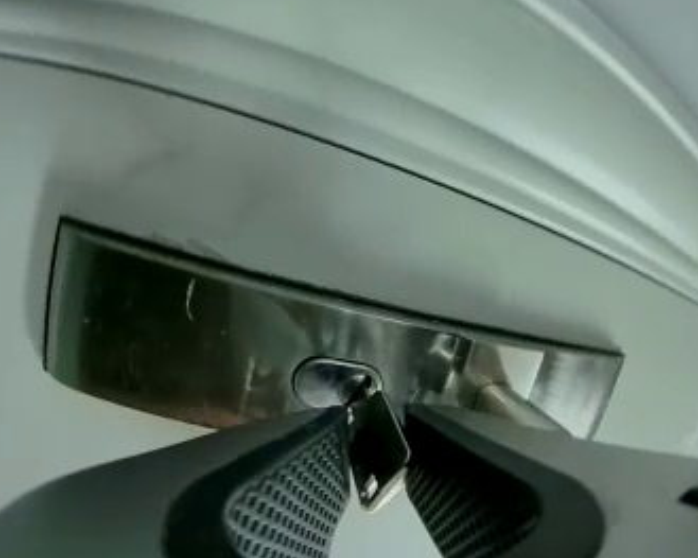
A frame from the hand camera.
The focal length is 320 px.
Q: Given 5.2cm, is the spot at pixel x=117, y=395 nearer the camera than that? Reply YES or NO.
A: NO
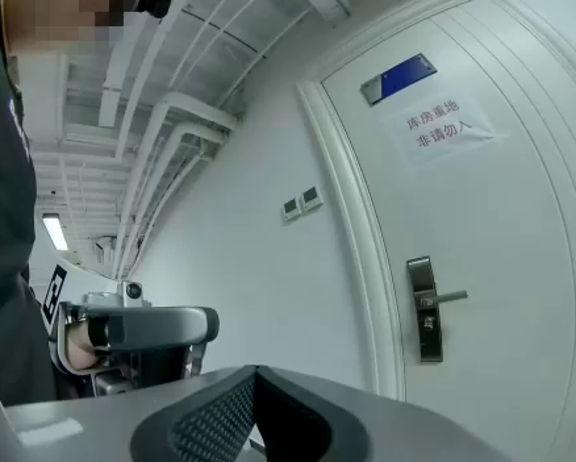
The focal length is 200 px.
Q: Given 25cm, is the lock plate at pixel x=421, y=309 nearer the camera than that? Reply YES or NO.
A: NO
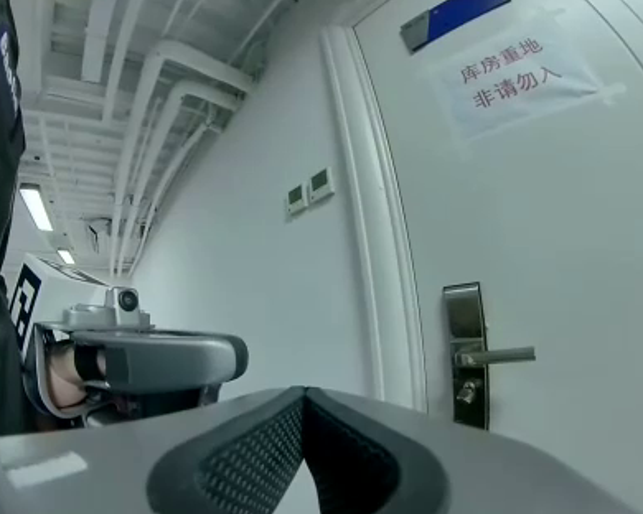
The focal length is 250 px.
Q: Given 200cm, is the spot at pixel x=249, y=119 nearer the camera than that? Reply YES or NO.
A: YES
